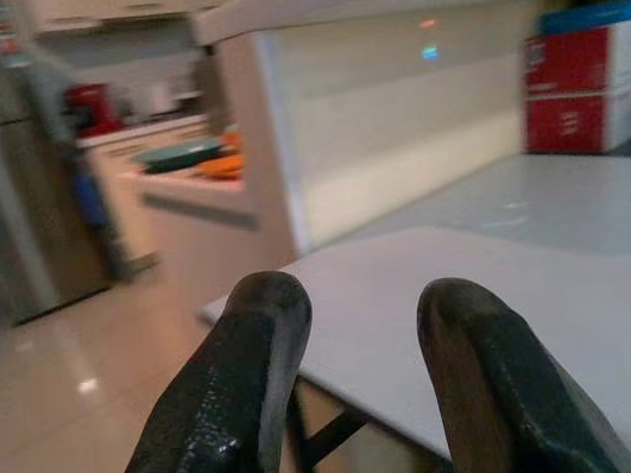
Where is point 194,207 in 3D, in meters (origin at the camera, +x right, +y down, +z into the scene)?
(-0.209, -0.050, 0.837)

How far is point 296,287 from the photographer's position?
97 mm

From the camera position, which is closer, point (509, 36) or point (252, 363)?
point (252, 363)

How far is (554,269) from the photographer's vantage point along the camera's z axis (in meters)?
0.466

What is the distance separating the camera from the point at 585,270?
454 mm

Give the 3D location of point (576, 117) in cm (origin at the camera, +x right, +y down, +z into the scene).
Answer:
(45.3, -20.7, 83.1)

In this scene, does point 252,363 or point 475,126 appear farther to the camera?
point 475,126

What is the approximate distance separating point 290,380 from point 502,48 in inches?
34.66

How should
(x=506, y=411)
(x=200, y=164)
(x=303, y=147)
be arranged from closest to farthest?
(x=506, y=411)
(x=303, y=147)
(x=200, y=164)

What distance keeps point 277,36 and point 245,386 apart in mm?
537

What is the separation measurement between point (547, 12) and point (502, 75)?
0.174 metres

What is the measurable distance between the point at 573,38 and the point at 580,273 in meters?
0.540

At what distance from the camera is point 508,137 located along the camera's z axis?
874 mm

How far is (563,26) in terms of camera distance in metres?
0.847

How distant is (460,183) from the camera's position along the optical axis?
77.7 cm

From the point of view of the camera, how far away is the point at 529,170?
0.782 metres

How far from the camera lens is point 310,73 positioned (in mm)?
579

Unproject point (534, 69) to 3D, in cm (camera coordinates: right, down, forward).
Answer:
(39.0, -29.8, 85.8)

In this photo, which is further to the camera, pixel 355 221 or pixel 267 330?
pixel 355 221

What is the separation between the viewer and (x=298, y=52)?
565mm

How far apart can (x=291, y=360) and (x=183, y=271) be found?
36.94 inches

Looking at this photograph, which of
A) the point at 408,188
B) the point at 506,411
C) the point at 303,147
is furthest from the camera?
the point at 408,188

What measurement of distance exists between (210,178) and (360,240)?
31.6cm
